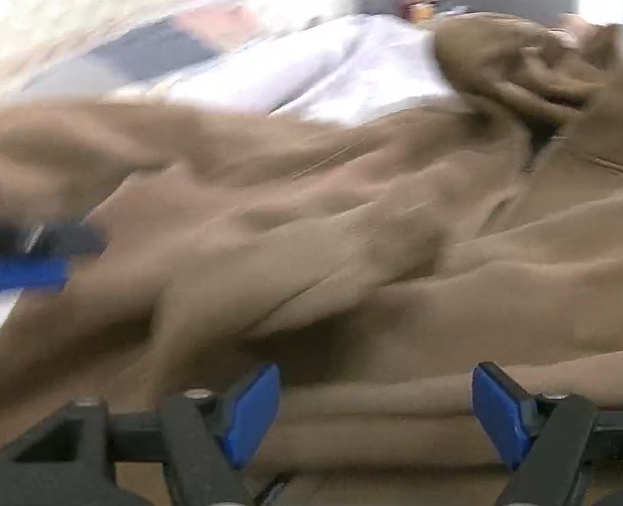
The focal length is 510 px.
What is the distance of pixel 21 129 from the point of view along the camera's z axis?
0.495 meters

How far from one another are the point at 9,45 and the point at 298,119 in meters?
0.604

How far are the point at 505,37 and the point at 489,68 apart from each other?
0.043 metres

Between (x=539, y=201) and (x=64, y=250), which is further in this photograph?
(x=539, y=201)

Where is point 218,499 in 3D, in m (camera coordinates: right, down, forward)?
(-0.014, 0.034, 0.063)

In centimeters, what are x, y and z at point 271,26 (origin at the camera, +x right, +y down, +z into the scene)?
(-10.2, -51.8, 107.4)

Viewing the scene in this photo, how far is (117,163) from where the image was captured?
0.491 metres

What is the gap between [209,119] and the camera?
0.525 m

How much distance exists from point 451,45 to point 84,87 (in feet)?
1.852

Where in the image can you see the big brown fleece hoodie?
(504, 253)

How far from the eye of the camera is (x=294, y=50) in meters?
0.719

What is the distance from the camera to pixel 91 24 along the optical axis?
2.667 ft

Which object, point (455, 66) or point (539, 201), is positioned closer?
point (539, 201)

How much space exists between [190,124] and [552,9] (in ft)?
4.076

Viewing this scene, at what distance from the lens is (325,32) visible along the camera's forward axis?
78.7 cm

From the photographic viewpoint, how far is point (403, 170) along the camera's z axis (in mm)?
474

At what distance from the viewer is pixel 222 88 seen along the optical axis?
0.618 meters

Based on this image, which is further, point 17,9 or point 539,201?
point 17,9

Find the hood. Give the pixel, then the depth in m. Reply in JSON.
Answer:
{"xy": [538, 56], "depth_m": 0.513}
